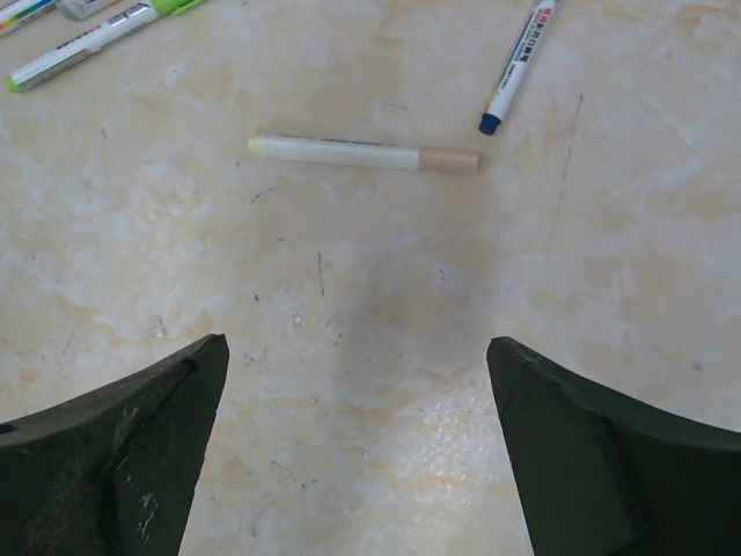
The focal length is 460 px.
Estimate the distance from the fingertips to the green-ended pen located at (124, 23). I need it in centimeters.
about 23.5cm
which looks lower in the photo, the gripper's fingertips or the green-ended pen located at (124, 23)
the gripper's fingertips
